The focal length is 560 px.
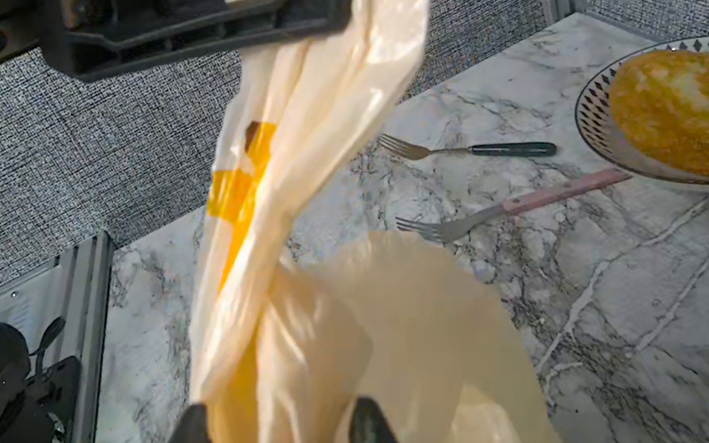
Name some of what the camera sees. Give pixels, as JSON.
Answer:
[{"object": "knot", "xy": [267, 311]}]

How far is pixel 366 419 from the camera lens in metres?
0.094

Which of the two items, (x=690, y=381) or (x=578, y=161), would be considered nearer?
(x=690, y=381)

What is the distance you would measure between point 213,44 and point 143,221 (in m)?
0.730

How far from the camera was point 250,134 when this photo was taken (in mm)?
117

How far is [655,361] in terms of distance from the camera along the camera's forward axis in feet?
1.455

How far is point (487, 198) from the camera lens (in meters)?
0.612

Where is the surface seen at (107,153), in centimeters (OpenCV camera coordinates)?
(-34.2, -8.8, 73.0)

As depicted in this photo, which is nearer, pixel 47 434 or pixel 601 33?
pixel 47 434

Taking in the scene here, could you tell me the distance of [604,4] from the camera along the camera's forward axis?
30.89 inches

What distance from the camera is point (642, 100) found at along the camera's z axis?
0.529 metres

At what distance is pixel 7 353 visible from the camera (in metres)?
0.472

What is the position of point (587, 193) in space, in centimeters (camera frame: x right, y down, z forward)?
(21.7, -3.1, 57.3)

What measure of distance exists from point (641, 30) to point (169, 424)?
70.0cm

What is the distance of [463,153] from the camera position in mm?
675

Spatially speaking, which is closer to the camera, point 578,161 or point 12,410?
point 12,410

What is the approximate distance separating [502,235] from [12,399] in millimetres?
464

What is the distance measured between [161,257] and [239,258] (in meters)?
0.640
